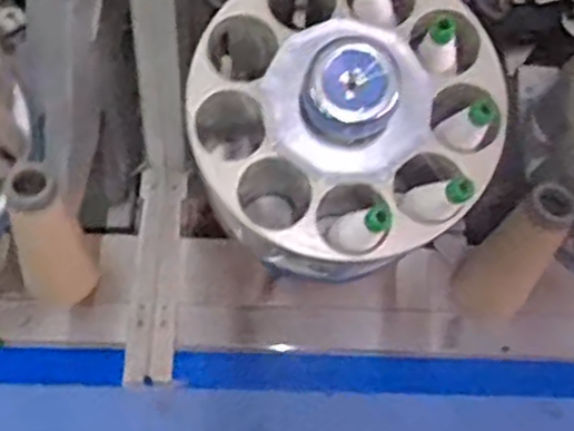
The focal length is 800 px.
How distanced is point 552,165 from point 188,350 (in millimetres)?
655

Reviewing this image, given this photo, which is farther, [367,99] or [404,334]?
[404,334]

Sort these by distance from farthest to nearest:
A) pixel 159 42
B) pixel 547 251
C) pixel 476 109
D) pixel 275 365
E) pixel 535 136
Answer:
pixel 275 365 > pixel 159 42 > pixel 535 136 > pixel 547 251 > pixel 476 109

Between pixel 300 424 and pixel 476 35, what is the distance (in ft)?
2.17

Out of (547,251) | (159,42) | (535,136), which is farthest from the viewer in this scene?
(159,42)

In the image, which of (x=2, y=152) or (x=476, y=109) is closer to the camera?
(x=476, y=109)

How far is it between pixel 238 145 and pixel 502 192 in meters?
0.29

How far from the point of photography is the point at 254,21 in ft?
2.14

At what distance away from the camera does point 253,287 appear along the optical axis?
126.7cm

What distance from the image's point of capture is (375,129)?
2.017 ft

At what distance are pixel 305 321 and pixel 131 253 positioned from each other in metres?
0.30

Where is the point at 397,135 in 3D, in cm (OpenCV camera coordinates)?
(8.5, -6.2, 62.1)

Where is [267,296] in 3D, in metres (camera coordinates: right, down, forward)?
(-0.031, 0.128, 1.266)

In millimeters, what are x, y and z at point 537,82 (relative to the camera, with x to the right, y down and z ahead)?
(257, -136, 834)

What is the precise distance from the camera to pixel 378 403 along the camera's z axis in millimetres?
1135

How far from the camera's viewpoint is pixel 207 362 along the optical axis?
1.24 meters

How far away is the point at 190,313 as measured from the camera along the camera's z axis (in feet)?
4.11

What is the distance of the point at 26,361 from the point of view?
3.898 ft

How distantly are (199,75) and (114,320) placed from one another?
648 mm

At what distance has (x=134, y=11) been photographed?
1054 mm

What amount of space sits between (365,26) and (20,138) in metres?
0.35

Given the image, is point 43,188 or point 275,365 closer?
point 43,188

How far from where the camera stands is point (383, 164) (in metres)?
0.62
